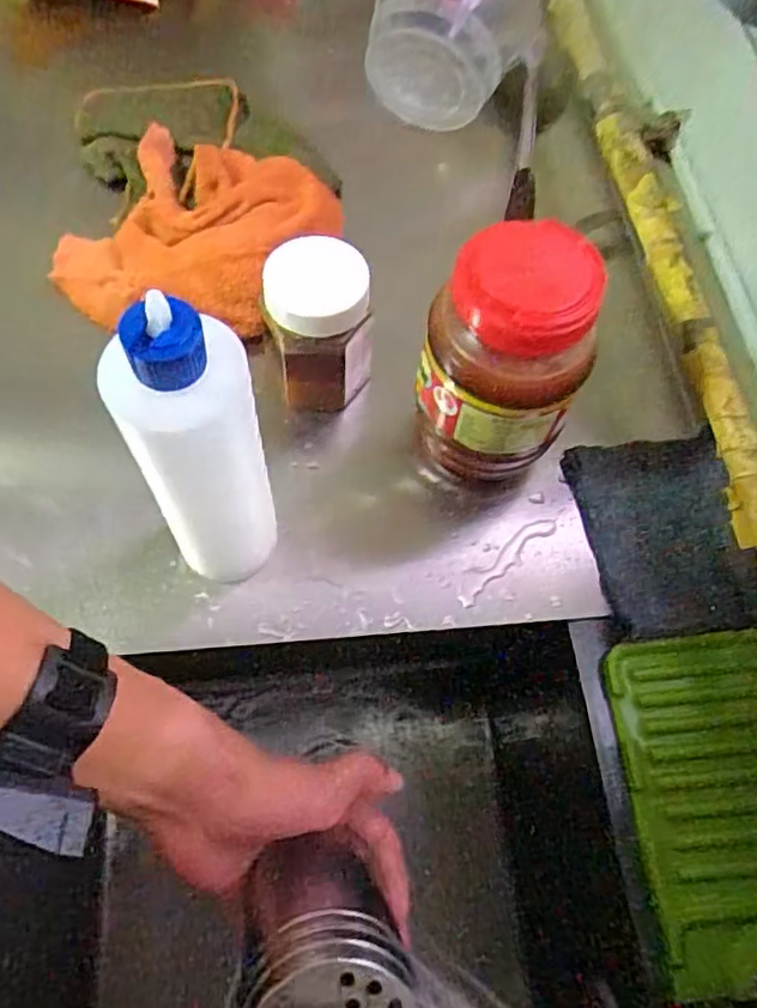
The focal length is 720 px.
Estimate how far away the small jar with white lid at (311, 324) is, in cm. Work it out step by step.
Endpoints: (316, 234), (320, 414)
Physical size ≈ 11.8 cm
Apparent size = sqrt((320 - 316)^2 + (414 - 234)^2) = 180 px
Distance = focal length * physical size / apparent size = 720 * 11.8 / 180 = 47.2 cm
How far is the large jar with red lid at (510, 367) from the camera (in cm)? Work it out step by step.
Endpoints: (535, 220), (482, 484)
Physical size ≈ 16.1 cm
Apparent size = sqrt((535 - 482)^2 + (484 - 220)^2) = 269 px
Distance = focal length * physical size / apparent size = 720 * 16.1 / 269 = 43.1 cm
